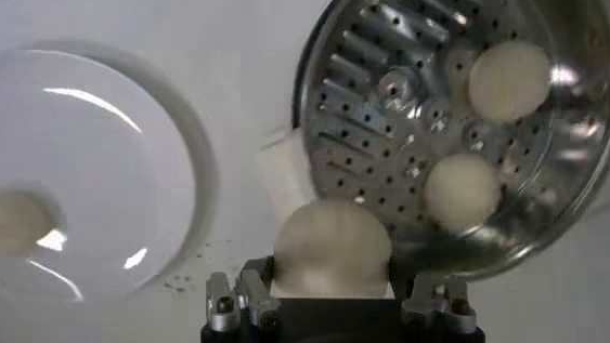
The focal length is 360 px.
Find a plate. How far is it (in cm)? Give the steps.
Pixel: (73, 139)
Opposite edges: (79, 56), (79, 301)
Size in the image = 301 - 56 = 245 px
Real size: about 32.3 cm
Distance = focal length * real size / size in the image = 360 * 32.3 / 245 = 47.5 cm
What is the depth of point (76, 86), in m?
0.421
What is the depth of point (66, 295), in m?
0.488
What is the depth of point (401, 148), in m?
0.369
